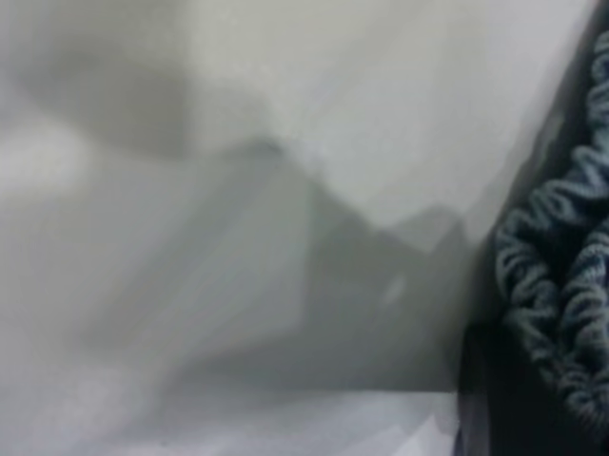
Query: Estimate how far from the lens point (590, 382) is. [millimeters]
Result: Its depth is about 102 millimeters.
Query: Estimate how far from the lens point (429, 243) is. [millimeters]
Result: Its depth is about 110 millimeters.
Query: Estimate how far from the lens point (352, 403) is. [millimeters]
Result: Its depth is about 117 millimeters.
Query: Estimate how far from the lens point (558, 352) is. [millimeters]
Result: Its depth is about 112 millimeters.
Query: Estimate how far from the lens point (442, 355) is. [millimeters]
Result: Its depth is about 129 millimeters.
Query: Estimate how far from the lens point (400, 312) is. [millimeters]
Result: Its depth is about 113 millimeters.
